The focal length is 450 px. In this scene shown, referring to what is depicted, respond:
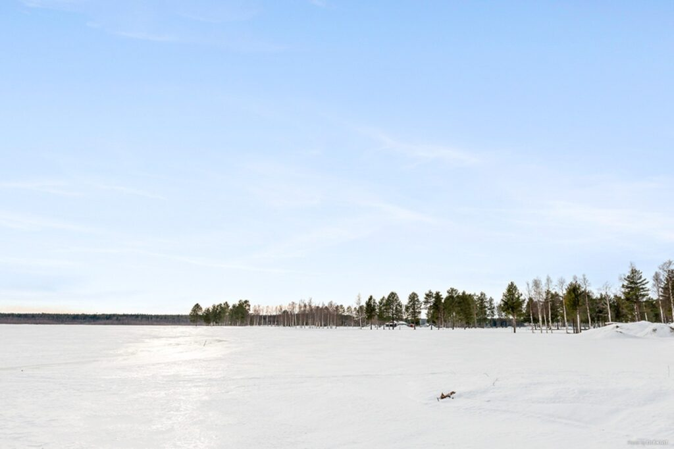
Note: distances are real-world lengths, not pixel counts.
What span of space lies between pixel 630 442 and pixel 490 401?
3.21 metres

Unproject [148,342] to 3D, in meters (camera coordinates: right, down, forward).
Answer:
(-14.66, 9.14, 34.97)

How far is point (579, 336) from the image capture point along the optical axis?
58594 millimetres

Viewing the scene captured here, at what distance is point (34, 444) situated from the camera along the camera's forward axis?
7520mm

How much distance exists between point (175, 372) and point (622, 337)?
52235 mm

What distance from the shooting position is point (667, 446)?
726cm

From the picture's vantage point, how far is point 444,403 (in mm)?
10398

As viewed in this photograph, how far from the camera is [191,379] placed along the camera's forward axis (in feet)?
47.8

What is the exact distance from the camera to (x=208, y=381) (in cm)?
1409

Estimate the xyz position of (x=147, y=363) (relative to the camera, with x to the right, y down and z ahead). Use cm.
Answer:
(-808, 593, 1914)

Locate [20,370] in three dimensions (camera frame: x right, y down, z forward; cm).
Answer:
(-1161, 536, 1647)

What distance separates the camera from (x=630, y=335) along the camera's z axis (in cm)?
5247

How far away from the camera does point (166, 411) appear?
9977 mm

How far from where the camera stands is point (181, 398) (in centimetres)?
1135

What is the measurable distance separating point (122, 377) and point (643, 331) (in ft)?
187
